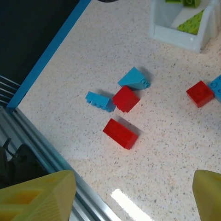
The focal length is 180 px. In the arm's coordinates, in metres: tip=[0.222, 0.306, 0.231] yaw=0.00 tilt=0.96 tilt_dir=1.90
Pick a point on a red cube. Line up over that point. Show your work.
Red cube: pixel (125, 98)
Where the gripper would land: (193, 187)
Error right in the picture ≈ -0.100 m
Error up in the picture ≈ 0.162 m
Picture right, in the arm's axes = (cos(yaw), sin(yaw)) = (cos(0.00), sin(0.00)) = (1.000, 0.000)
Picture up, in the arm's axes = (-sin(yaw), cos(yaw)) = (0.000, 1.000)
Move = error right × picture right + error up × picture up = -0.100 × (1.000, 0.000) + 0.162 × (0.000, 1.000) = (-0.100, 0.162) m
Goal = tip + move = (0.222, 0.306) + (-0.100, 0.162) = (0.122, 0.468) m
Distance to move = √((-0.100)² + 0.162²) = 0.190 m
Lined up already (within 0.02 m)? 0.190 ≥ 0.02, so no
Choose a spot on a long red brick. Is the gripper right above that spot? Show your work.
Long red brick: pixel (120, 133)
Where the gripper would land: (193, 187)
Error right in the picture ≈ -0.116 m
Error up in the picture ≈ 0.096 m
Picture right, in the arm's axes = (cos(yaw), sin(yaw)) = (cos(0.00), sin(0.00)) = (1.000, 0.000)
Picture up, in the arm's axes = (-sin(yaw), cos(yaw)) = (0.000, 1.000)
Move = error right × picture right + error up × picture up = -0.116 × (1.000, 0.000) + 0.096 × (0.000, 1.000) = (-0.116, 0.096) m
Goal = tip + move = (0.222, 0.306) + (-0.116, 0.096) = (0.106, 0.402) m
Distance to move = √((-0.116)² + 0.096²) = 0.151 m
Lined up (within 0.02 m)? 0.151 ≥ 0.02, so no
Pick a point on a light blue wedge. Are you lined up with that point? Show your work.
Light blue wedge: pixel (133, 79)
Where the gripper would land: (193, 187)
Error right in the picture ≈ -0.081 m
Error up in the picture ≈ 0.199 m
Picture right, in the arm's axes = (cos(yaw), sin(yaw)) = (cos(0.00), sin(0.00)) = (1.000, 0.000)
Picture up, in the arm's axes = (-sin(yaw), cos(yaw)) = (0.000, 1.000)
Move = error right × picture right + error up × picture up = -0.081 × (1.000, 0.000) + 0.199 × (0.000, 1.000) = (-0.081, 0.199) m
Goal = tip + move = (0.222, 0.306) + (-0.081, 0.199) = (0.141, 0.505) m
Distance to move = √((-0.081)² + 0.199²) = 0.215 m
Lined up (within 0.02 m)? 0.215 ≥ 0.02, so no
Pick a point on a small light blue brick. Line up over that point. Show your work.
Small light blue brick: pixel (98, 100)
Where the gripper would land: (193, 187)
Error right in the picture ≈ -0.162 m
Error up in the picture ≈ 0.171 m
Picture right, in the arm's axes = (cos(yaw), sin(yaw)) = (cos(0.00), sin(0.00)) = (1.000, 0.000)
Picture up, in the arm's axes = (-sin(yaw), cos(yaw)) = (0.000, 1.000)
Move = error right × picture right + error up × picture up = -0.162 × (1.000, 0.000) + 0.171 × (0.000, 1.000) = (-0.162, 0.171) m
Goal = tip + move = (0.222, 0.306) + (-0.162, 0.171) = (0.060, 0.477) m
Distance to move = √((-0.162)² + 0.171²) = 0.236 m
Lined up already (within 0.02 m)? 0.236 ≥ 0.02, so no
